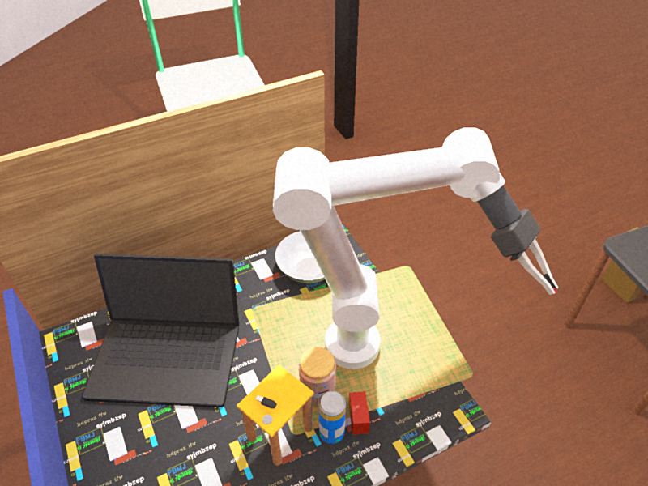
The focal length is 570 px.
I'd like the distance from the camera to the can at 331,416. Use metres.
1.09 meters.
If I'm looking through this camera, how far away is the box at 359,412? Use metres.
1.17 meters.
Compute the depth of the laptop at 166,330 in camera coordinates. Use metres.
1.36 meters.
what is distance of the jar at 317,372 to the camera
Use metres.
1.15 meters.
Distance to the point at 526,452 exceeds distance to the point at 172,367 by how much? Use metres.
0.56 meters.
